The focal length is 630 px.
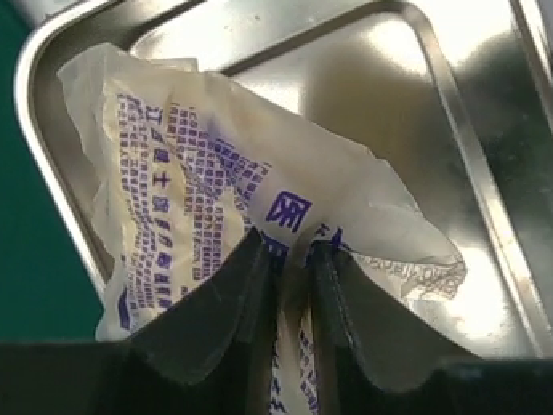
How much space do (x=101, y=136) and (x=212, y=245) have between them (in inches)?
1.36

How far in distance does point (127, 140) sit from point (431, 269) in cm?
7.4

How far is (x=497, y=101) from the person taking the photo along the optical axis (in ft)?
0.631

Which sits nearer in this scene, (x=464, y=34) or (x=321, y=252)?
(x=321, y=252)

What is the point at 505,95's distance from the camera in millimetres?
191

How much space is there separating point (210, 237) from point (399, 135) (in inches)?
3.57

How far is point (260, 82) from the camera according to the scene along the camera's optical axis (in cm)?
21.8

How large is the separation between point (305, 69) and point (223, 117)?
0.085 m

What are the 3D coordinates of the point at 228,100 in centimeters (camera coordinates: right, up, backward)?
(-1.0, 2.3, -13.6)

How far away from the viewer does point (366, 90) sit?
0.206 metres

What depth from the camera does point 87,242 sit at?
0.695 ft

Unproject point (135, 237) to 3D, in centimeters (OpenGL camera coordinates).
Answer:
(-3.2, -0.7, -14.4)

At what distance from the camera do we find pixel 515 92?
19.0 cm

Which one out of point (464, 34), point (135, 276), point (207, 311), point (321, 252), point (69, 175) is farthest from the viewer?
point (69, 175)

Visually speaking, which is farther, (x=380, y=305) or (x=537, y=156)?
(x=537, y=156)

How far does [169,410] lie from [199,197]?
94 mm

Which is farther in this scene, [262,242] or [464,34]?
[464,34]

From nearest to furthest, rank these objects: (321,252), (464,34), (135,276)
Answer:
(321,252)
(135,276)
(464,34)

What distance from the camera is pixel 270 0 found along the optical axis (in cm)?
20.8

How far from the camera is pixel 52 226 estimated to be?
0.272 m

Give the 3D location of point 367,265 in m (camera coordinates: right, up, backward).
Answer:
(0.020, -0.012, -0.138)

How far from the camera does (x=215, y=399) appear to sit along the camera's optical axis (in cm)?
5.8

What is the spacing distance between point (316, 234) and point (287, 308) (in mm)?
19
